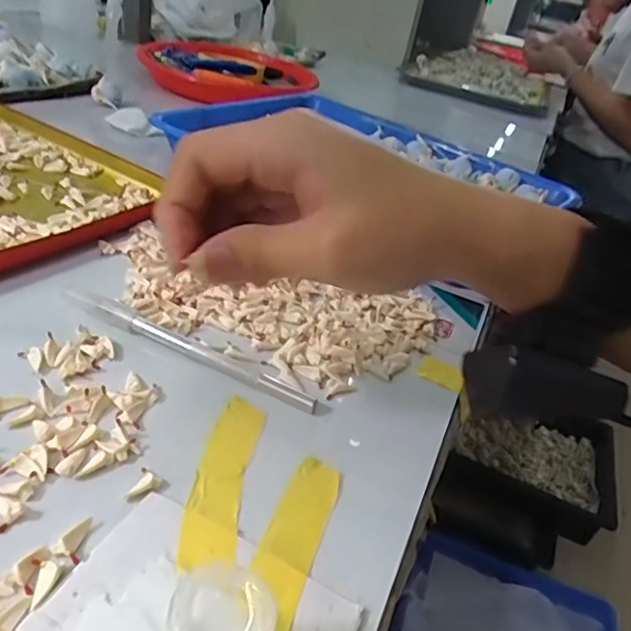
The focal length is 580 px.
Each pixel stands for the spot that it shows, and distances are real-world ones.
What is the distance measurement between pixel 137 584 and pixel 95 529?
0.030 m

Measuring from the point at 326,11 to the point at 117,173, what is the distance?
976mm

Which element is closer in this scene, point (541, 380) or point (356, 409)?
point (541, 380)

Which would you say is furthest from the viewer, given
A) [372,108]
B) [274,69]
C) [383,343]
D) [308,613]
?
[372,108]

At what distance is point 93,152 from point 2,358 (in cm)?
24.7

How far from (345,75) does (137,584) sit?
988mm

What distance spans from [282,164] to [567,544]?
43.78 inches

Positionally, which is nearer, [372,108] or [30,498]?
[30,498]

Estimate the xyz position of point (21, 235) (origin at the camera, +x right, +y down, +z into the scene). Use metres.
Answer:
(-0.176, -0.048, 0.349)

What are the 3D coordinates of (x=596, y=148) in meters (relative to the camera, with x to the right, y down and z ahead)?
(0.607, -0.362, 1.263)

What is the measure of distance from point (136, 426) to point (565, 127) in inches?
52.27

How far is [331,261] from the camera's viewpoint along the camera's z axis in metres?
0.205

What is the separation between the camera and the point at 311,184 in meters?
0.199

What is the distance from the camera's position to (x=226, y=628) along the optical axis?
0.148 metres

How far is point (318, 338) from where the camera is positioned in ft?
1.048

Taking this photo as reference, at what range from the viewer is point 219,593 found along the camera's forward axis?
0.505 ft

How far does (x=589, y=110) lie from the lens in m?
1.243

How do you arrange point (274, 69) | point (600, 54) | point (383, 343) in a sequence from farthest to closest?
1. point (600, 54)
2. point (274, 69)
3. point (383, 343)

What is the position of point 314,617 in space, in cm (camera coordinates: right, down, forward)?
(0.0, 10.0, 19.4)

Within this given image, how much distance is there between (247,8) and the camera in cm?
105.5

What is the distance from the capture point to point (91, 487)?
221 mm

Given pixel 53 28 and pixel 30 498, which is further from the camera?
pixel 53 28

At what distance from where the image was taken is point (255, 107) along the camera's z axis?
0.583 meters
